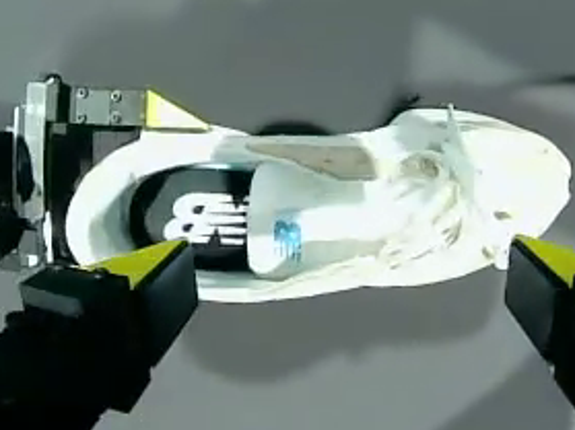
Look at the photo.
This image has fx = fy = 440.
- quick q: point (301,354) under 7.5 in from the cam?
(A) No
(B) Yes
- A
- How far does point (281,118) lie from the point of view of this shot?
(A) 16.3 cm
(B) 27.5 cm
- B
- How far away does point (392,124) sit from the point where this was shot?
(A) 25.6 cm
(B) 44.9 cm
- A
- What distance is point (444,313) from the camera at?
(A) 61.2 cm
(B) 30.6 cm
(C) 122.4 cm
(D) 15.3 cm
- B
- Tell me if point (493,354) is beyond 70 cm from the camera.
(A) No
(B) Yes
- A
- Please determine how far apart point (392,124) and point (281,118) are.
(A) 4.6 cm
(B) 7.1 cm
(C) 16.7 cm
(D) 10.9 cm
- B
